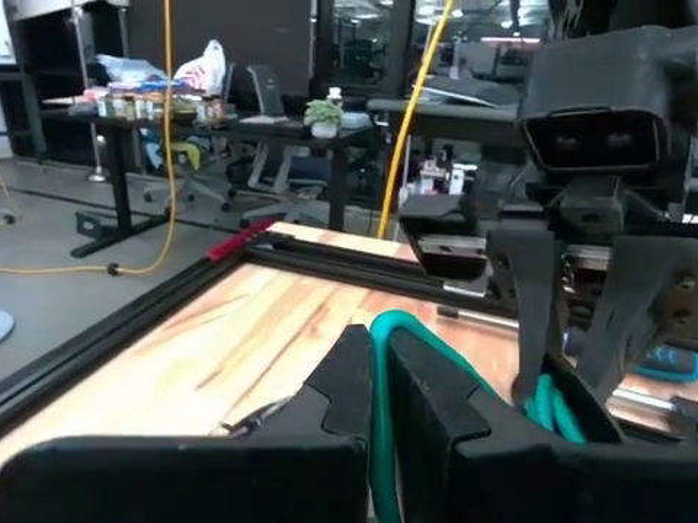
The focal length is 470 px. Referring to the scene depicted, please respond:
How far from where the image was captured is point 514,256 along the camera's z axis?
22.1 centimetres

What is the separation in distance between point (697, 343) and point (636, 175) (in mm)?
444

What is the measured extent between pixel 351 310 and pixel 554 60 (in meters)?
0.414

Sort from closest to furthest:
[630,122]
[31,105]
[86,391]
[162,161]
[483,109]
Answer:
[630,122] < [86,391] < [483,109] < [162,161] < [31,105]

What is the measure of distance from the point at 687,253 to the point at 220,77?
344.4 cm

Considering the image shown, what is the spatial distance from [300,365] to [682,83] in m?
0.376

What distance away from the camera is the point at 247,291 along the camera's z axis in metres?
0.600

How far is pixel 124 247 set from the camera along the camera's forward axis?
2714 millimetres

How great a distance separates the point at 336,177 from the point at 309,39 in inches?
59.89

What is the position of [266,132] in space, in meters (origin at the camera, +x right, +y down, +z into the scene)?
(-0.340, -0.529, 1.925)

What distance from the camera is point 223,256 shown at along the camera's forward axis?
64.8 centimetres

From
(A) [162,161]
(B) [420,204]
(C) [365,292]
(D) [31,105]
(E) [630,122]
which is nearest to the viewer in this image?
(E) [630,122]

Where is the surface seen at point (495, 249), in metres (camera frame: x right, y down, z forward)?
(0.069, -0.006, 0.229)

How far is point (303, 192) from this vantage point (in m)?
3.050

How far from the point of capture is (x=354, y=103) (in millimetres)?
2125

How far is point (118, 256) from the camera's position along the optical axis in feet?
8.446

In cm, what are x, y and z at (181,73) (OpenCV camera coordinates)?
(-111.9, -125.2, 306.7)

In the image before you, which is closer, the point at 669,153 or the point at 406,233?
the point at 669,153

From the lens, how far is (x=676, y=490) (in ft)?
0.116

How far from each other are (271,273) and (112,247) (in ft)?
7.964

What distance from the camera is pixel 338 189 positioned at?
2306 mm

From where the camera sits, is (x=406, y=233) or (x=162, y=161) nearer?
(x=406, y=233)

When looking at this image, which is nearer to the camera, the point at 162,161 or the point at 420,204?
the point at 420,204
